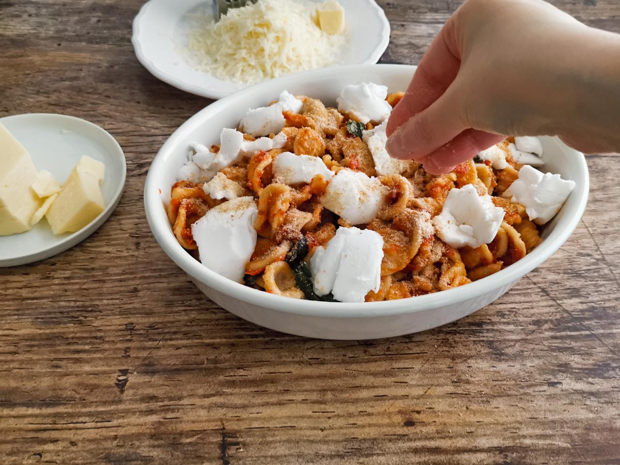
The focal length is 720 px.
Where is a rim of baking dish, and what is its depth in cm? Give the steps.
Position in the image: (340, 309)
Opposite edges: (144, 207), (547, 257)
Span in the image = sqrt((547 - 144)**2 + (257 - 207)**2) = 406 px
Real span ~ 23.5 cm
Depth = focal length * real span / span in the image = 720 * 23.5 / 406 = 41.7 cm
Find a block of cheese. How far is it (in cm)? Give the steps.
Position in the image: (78, 198)
Opposite edges: (59, 233), (98, 161)
Span in the image = sqrt((98 - 59)**2 + (233 - 161)**2) = 82 px
Real span ~ 6.1 cm
Depth = focal length * real span / span in the image = 720 * 6.1 / 82 = 53.6 cm
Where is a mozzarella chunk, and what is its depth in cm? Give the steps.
Position in the image: (227, 236)
Opposite edges: (218, 273), (238, 197)
Span in the image = sqrt((238 - 218)**2 + (273 - 197)**2) = 79 px
Real span ~ 5.0 cm
Depth = focal length * real span / span in the image = 720 * 5.0 / 79 = 45.6 cm
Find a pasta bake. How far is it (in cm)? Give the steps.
Position in the image: (353, 204)
Opposite edges: (173, 195), (555, 213)
Span in the image = sqrt((555 - 173)**2 + (213 - 195)**2) = 382 px
Real span ~ 24.7 cm
Depth = focal length * real span / span in the image = 720 * 24.7 / 382 = 46.6 cm
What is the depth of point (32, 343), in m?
0.467
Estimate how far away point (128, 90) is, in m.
0.669
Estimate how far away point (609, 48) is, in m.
0.315
